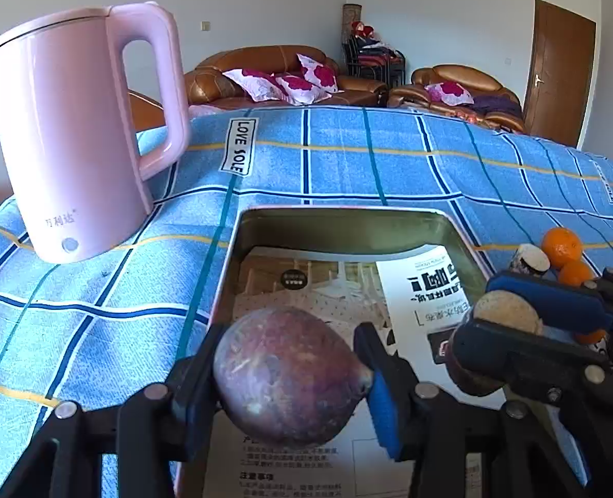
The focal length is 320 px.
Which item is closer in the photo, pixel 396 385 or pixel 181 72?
pixel 396 385

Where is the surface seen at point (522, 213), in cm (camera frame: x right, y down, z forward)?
(25.6, -4.2, 30.8)

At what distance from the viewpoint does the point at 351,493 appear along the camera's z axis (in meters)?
0.109

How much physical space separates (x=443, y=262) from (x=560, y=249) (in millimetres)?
136

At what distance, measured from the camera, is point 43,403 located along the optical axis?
0.381 feet

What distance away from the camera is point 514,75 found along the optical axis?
112.84 inches

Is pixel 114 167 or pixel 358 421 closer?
pixel 358 421

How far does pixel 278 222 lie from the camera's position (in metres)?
0.221

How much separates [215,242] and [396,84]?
4.069m

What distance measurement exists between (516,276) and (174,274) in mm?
209

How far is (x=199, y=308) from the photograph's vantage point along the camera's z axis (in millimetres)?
191

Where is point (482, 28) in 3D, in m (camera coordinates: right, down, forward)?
(2.242, -2.739, 2.746)

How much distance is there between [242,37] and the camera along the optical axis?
239.8 centimetres

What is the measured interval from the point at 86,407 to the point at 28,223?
0.190 m

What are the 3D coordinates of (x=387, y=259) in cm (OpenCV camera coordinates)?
(6.2, 0.8, 23.5)

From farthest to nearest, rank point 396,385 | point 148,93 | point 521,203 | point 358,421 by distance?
point 148,93
point 521,203
point 358,421
point 396,385

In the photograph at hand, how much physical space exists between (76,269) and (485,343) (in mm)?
282

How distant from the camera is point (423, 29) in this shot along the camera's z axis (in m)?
3.147

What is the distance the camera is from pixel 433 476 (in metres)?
0.048

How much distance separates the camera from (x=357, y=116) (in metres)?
0.383

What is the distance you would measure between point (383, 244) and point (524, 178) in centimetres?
29.6

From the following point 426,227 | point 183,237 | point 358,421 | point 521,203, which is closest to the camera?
point 358,421
